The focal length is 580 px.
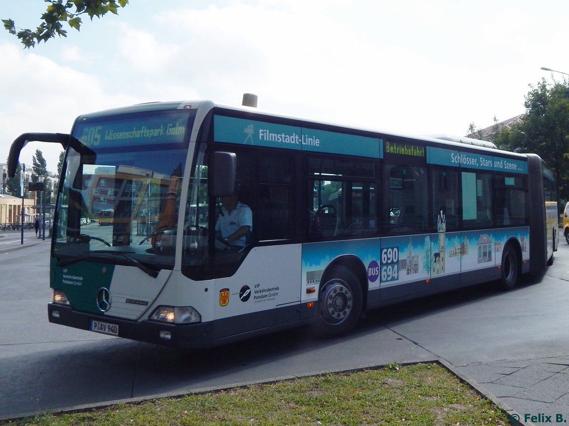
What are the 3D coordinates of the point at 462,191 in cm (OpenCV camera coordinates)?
(335, -41, 1096)

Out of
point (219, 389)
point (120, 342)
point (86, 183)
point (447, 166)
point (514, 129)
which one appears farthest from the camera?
point (514, 129)

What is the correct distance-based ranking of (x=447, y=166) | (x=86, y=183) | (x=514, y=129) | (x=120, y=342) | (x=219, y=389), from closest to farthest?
1. (x=219, y=389)
2. (x=86, y=183)
3. (x=120, y=342)
4. (x=447, y=166)
5. (x=514, y=129)

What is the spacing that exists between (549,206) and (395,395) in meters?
13.2

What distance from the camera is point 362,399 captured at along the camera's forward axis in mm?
5266

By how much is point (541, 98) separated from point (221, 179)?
4689cm

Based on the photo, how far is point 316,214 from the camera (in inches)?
302

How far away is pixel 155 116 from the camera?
6516mm

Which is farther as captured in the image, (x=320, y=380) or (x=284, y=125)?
(x=284, y=125)

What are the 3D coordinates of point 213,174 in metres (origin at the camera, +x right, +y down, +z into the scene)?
(-0.73, -0.40, 5.99)

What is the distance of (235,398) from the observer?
5.27 metres

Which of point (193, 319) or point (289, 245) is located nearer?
point (193, 319)

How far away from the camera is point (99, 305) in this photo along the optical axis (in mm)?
6605

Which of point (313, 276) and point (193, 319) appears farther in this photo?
point (313, 276)

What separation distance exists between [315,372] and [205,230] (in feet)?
6.18

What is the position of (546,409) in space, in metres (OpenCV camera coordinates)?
(2.30, 1.72, 5.09)

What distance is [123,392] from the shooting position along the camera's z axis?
584 centimetres

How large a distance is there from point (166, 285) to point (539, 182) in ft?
35.9

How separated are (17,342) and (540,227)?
37.6 ft

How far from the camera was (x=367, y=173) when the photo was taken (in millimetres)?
8594

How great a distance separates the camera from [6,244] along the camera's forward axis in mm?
38031

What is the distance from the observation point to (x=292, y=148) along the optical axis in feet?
24.3

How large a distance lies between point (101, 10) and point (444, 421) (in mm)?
5212
